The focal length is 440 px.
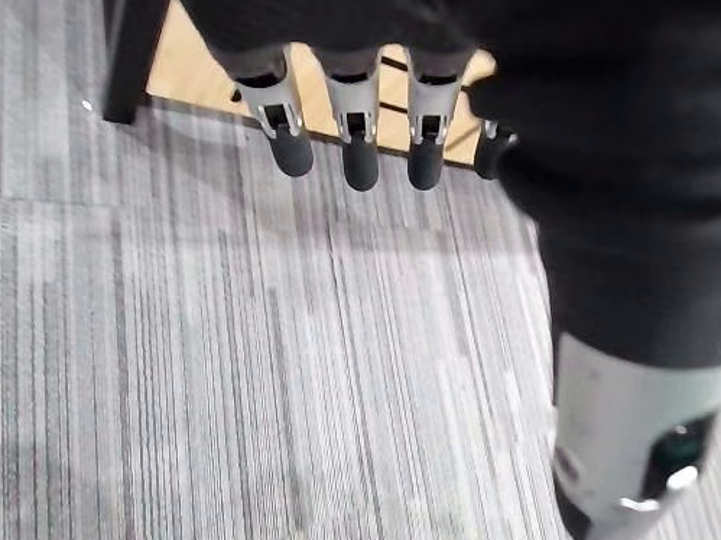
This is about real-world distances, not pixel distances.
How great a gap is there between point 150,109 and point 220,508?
1.906ft

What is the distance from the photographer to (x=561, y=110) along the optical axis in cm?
5.5

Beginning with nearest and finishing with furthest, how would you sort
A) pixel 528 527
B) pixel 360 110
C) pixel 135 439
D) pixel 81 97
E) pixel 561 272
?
pixel 561 272, pixel 360 110, pixel 135 439, pixel 81 97, pixel 528 527

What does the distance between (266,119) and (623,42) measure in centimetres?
12.2

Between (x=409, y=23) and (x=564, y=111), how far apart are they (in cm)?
4.2

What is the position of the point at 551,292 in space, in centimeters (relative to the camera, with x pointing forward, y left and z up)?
(7.6, -3.5, -0.4)

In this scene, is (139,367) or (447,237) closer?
(139,367)

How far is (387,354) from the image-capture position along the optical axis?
744mm

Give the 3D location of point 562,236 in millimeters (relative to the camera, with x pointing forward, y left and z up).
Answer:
(65, -31, 5)

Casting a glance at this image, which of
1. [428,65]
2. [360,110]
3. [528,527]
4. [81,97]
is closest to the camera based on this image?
[428,65]

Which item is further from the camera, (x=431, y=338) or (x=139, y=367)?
(x=431, y=338)

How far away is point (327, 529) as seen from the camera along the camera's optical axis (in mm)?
629

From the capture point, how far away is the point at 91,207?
24.40 inches

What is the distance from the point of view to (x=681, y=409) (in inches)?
2.61

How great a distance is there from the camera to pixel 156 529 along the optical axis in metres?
0.55

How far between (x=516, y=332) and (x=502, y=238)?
20.8 centimetres

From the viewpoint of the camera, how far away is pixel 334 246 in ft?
2.51

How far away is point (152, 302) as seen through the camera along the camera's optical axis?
0.62 m

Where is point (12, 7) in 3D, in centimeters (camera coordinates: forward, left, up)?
(65.2, 46.7, 35.3)

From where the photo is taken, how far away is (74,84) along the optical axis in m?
0.67

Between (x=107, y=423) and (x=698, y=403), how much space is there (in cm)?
63.7

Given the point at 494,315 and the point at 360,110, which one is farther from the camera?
the point at 494,315

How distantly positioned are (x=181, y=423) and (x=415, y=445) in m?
0.36
